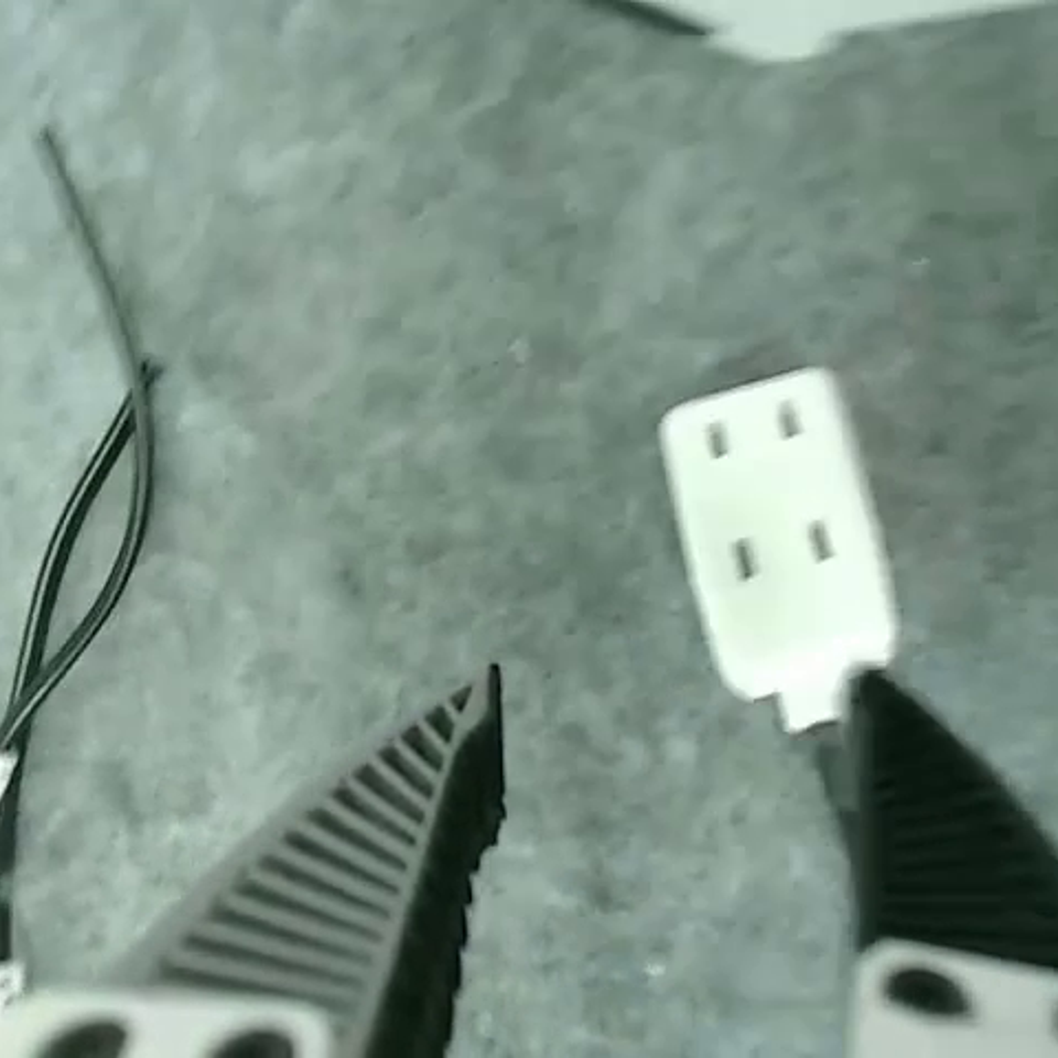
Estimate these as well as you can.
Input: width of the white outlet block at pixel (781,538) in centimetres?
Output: 3.0 cm
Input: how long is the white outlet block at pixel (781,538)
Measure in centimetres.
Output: 5.5 cm
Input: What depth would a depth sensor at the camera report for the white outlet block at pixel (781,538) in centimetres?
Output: 15.9 cm
